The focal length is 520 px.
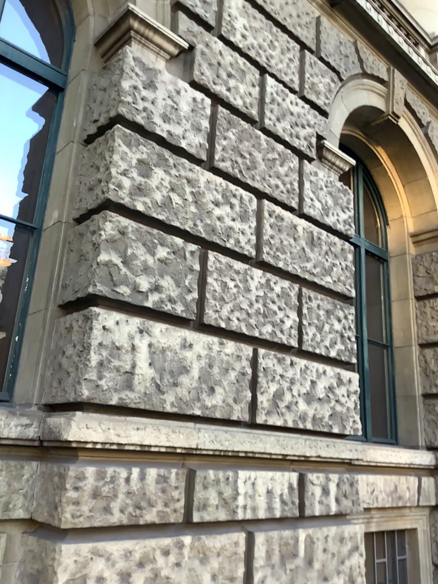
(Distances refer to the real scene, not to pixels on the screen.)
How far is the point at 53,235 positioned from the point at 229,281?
1.05m

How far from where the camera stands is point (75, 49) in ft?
10.7

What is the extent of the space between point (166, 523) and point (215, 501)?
335 mm

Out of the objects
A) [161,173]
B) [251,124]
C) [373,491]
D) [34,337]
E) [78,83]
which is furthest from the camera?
[373,491]

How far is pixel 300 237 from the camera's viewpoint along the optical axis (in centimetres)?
369

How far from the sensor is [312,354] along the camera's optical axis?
3544mm

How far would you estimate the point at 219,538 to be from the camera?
8.87 ft

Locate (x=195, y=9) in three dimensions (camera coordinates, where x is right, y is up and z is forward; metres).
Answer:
(-0.16, 1.88, 3.42)

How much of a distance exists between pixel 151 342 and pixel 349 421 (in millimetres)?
1779

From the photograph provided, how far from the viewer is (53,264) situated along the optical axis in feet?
9.16

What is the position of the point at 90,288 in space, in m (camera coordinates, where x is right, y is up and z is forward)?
(-0.63, 0.02, 2.55)

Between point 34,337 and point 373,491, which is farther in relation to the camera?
point 373,491

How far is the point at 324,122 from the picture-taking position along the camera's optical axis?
14.1 feet

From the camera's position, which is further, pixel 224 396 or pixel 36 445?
pixel 224 396

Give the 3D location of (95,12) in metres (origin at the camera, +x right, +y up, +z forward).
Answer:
(-0.80, 1.81, 3.32)

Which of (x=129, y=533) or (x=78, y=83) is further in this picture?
(x=78, y=83)

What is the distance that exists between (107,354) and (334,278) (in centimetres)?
205

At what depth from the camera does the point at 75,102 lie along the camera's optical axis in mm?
3121

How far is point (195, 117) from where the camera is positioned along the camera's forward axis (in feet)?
10.5

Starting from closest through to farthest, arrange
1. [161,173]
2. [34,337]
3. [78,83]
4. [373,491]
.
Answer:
[34,337] < [161,173] < [78,83] < [373,491]

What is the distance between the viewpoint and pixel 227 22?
11.8ft

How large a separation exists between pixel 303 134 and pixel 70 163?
1865 millimetres

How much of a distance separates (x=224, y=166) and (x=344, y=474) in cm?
224
